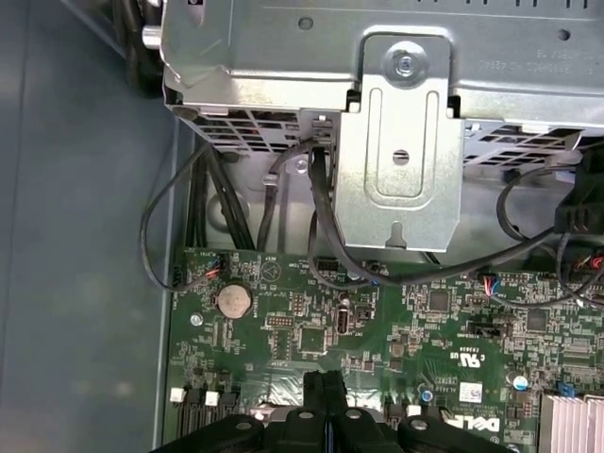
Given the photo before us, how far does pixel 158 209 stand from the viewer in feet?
0.684

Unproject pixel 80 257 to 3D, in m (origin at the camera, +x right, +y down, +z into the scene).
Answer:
(-0.085, 0.010, 0.144)

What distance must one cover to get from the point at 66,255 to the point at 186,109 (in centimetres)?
7.5

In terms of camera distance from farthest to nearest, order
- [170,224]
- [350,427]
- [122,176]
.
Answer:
[170,224]
[122,176]
[350,427]

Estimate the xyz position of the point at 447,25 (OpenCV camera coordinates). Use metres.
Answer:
(0.058, -0.080, 0.145)

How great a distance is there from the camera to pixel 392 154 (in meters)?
0.145

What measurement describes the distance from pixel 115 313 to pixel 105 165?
0.222ft

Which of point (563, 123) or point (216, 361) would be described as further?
point (216, 361)

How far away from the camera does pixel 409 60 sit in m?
0.146

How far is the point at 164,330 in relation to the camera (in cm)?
22.7

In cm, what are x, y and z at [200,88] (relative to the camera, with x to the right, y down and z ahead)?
(-4.1, -5.8, 15.2)

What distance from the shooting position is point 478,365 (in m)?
0.222

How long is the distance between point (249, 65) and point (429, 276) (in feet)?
0.487

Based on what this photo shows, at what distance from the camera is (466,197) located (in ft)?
0.779

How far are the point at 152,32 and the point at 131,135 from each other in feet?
0.309

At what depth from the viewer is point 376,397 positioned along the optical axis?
22.5 cm

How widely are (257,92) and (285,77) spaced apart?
1.3 centimetres

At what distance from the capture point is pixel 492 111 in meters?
0.146

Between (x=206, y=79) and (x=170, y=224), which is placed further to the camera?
(x=170, y=224)

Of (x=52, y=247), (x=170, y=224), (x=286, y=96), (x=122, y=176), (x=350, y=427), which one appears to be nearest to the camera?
(x=350, y=427)

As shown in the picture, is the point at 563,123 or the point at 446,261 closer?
the point at 563,123

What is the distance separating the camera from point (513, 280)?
0.222 m

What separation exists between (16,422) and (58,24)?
130 millimetres
